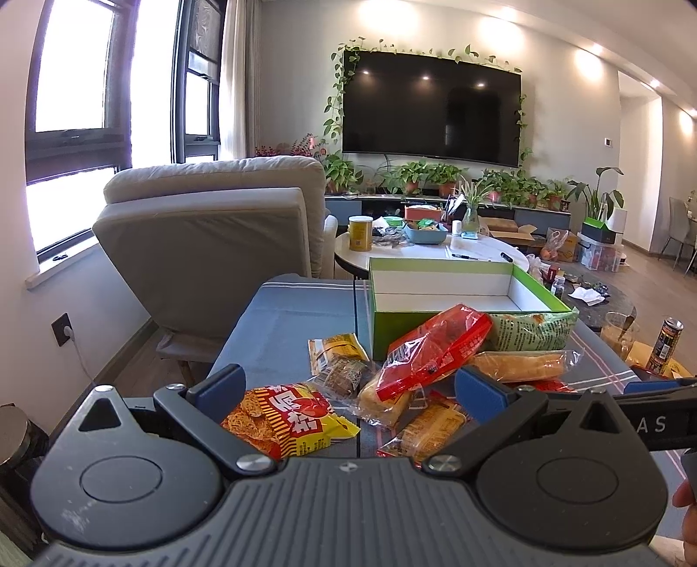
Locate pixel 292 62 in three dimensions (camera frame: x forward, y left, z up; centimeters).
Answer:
(219.1, 46.5, 190.4)

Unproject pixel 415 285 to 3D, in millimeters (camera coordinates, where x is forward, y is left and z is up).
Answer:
(556, -115, 11)

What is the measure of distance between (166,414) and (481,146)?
2969mm

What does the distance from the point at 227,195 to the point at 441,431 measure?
1.962ft

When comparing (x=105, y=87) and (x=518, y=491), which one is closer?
(x=518, y=491)

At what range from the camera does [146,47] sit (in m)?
1.094

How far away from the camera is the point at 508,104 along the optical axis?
2.281 metres

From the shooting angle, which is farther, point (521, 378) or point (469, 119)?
point (469, 119)

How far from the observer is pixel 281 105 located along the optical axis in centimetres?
234.3

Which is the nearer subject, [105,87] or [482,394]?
[482,394]

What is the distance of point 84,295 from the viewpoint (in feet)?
2.851

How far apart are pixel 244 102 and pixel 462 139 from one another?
1.800 m

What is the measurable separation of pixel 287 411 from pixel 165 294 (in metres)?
0.712

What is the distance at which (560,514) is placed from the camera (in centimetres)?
3.8

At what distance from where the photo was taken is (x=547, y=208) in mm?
2503

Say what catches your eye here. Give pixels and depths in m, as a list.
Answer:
- yellow-and-red noodle packet [292,421]: 0.249 m

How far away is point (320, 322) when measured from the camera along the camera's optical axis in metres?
0.481

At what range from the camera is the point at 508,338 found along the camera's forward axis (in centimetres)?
32.5
